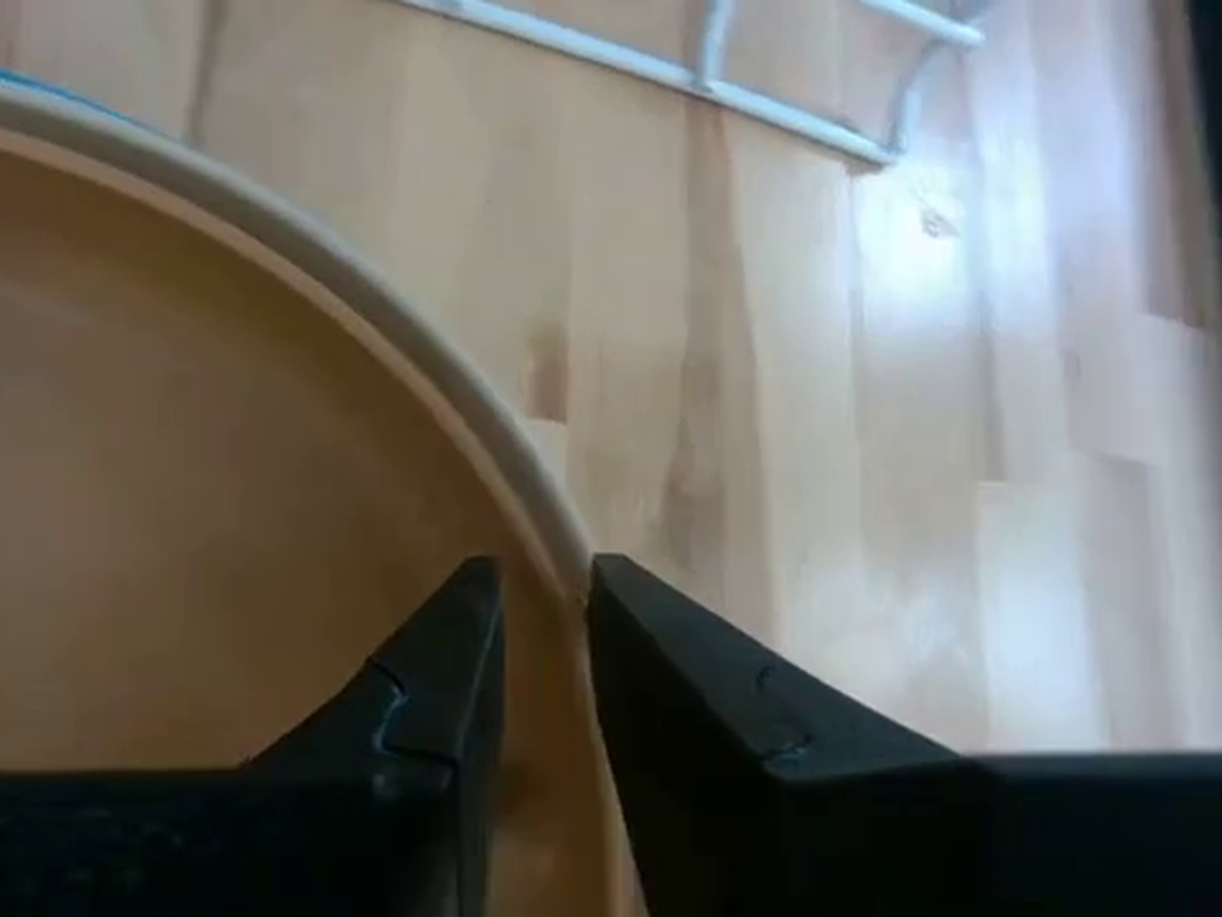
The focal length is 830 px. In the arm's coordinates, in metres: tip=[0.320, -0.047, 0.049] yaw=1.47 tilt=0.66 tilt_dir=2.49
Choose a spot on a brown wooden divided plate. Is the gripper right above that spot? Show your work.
Brown wooden divided plate: pixel (100, 459)
Spot straight below the gripper: (545, 595)
Error right in the image ≈ -0.060 m
Error up in the image ≈ 0.021 m
Image right, in the arm's axes = (cos(yaw), sin(yaw)) = (cos(1.47), sin(1.47)) = (0.101, 0.995)
Image up, in the arm's axes = (-sin(yaw), cos(yaw)) = (-0.995, 0.101)
Move = error right · image right + error up · image up = -0.060 · (0.101, 0.995) + 0.021 · (-0.995, 0.101) = (-0.027, -0.058) m
New position = tip + move = (0.320, -0.047) + (-0.027, -0.058) = (0.293, -0.105) m
Distance to move = √((-0.027)² + (-0.058)²) = 0.064 m
Lined up (within 0.02 m)? 0.064 ≥ 0.02, so no
